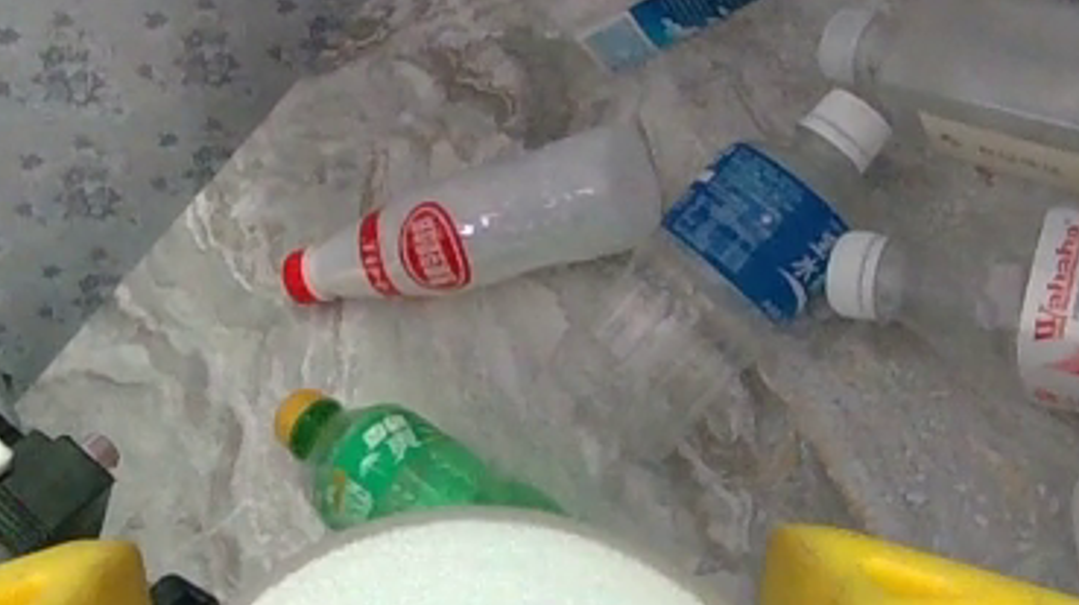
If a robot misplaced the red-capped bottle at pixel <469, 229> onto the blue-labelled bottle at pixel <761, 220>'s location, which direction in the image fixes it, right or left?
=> left
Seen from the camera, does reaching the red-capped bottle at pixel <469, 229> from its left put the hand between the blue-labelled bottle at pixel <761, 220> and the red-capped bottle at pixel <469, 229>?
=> no
